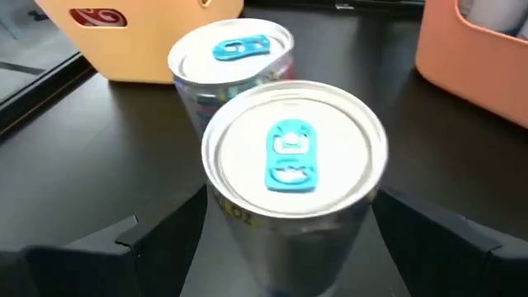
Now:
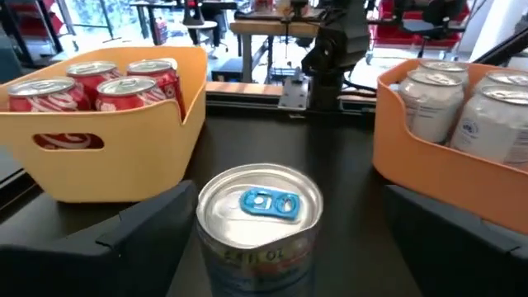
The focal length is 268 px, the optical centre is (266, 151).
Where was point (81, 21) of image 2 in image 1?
out of view
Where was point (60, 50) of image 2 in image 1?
out of view
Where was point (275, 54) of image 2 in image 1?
out of view
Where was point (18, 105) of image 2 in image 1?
out of view
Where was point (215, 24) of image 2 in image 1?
out of view
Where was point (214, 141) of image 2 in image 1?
hidden
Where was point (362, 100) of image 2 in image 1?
out of view
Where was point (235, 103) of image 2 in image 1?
out of view
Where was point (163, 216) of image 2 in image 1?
on the gripper
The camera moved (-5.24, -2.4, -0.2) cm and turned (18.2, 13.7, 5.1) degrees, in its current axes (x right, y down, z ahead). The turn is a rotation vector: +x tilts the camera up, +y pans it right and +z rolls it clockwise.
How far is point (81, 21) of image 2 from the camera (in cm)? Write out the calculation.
In image 1: out of view, so can't triangulate
Depth by eye ≈ 365.9 cm
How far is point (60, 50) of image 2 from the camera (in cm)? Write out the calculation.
In image 1: out of view, so can't triangulate
Depth by eye ≈ 352.6 cm
